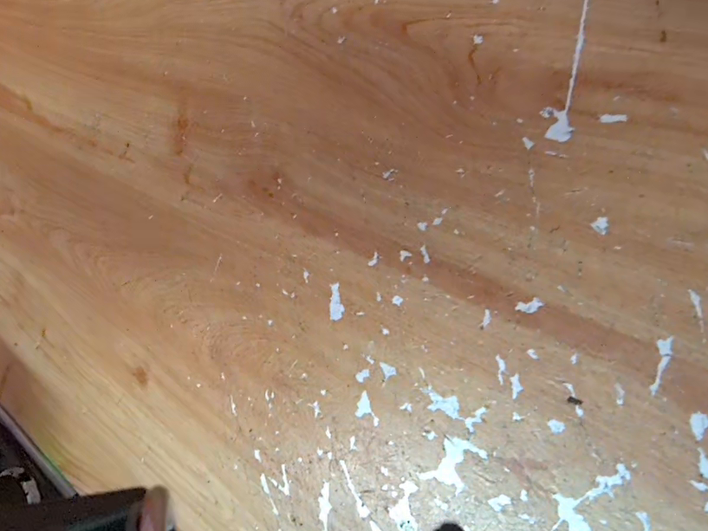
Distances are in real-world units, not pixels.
Q1. Distance of the spot at pixel x=263, y=424 relative to the spot at pixel x=386, y=395? Tell me briefly.
A1. Roughly 8.7 cm in a straight line.

Q2. I want the one farther from the camera, the spot at pixel x=166, y=425 or the spot at pixel x=386, y=395. Tell me briefly.
A2. The spot at pixel x=166, y=425, I'd say.

Q3. From where the camera stands, is the spot at pixel x=126, y=447 or the spot at pixel x=291, y=325 closer? Tell me briefly.
A3. The spot at pixel x=291, y=325, by the look of it.

Q4. distance camera the spot at pixel x=224, y=24
Tell me briefly.
A4. It's roughly 37.7 cm from the lens.

Q5. The spot at pixel x=291, y=325 is how far from the spot at pixel x=166, y=425? Tell me briefly.
A5. Estimated: 12.9 cm.

Q6. Which is nearer to us in this shot, the spot at pixel x=263, y=424 or the spot at pixel x=447, y=455? Tell me briefly.
A6. The spot at pixel x=447, y=455 is closest.

Q7. what is distance between the spot at pixel x=126, y=447 and the spot at pixel x=224, y=24
Tell me briefly.
A7. Roughly 29.7 cm.

